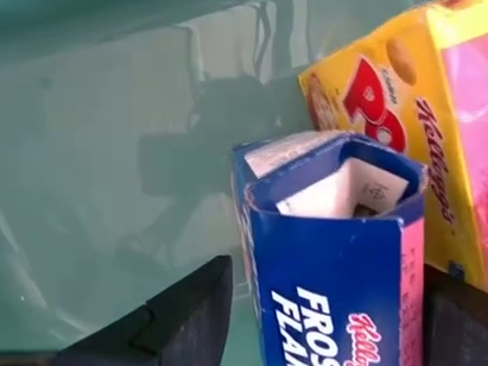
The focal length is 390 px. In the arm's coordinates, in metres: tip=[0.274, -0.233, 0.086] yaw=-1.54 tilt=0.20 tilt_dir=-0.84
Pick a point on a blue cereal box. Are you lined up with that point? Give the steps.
Blue cereal box: pixel (329, 190)
Going straight down, the gripper lands at: (320, 274)
Offset right in the image ≈ -0.004 m
Offset up in the image ≈ 0.028 m
Image right, in the arm's axes = (cos(yaw), sin(yaw)) = (cos(-1.54), sin(-1.54)) = (0.031, -1.000)
Image up, in the arm's axes = (-sin(yaw), cos(yaw)) = (1.000, 0.031)
Move = offset right * image right + offset up * image up = -0.004 * (0.031, -1.000) + 0.028 * (1.000, 0.031) = (0.028, 0.005) m
New position = tip + move = (0.274, -0.233) + (0.028, 0.005) = (0.302, -0.228) m
Length of the move = sqrt(0.028^2 + 0.005^2) = 0.028 m
Lined up (within 0.02 m)? 0.028 >= 0.02, so no
